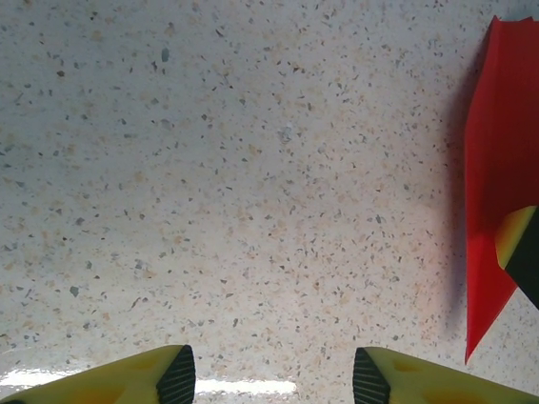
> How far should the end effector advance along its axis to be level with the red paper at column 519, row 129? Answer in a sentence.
For the fingertips to be even with the red paper at column 519, row 129, the arm must advance 168mm.
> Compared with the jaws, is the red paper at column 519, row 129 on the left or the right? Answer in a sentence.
To line up with the red paper at column 519, row 129, the gripper must shift right.
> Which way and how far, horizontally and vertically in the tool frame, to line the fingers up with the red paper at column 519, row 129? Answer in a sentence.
The alignment correction needed for the red paper at column 519, row 129 in gripper coordinates is 153mm to the right and 24mm up.
